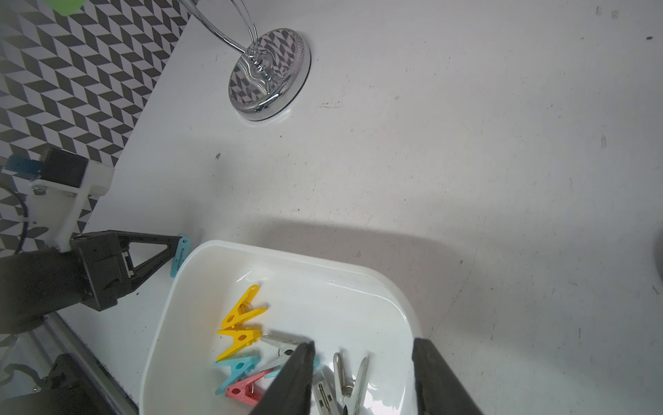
which is closer to the gripper fingertips, the red clothespin near (242,391) or the white storage box near (335,303)?
(A) the red clothespin
(B) the white storage box
B
are my fingertips left of the light blue clothespin near (242,365)?
(A) Yes
(B) No
B
Does a forward move of 110 millimeters take the gripper's fingertips past the light blue clothespin near (242,365)?
(A) No
(B) Yes
B
Down or up in the image: which way moves the gripper away from the light blue clothespin near (242,365)?
(A) up
(B) down
A
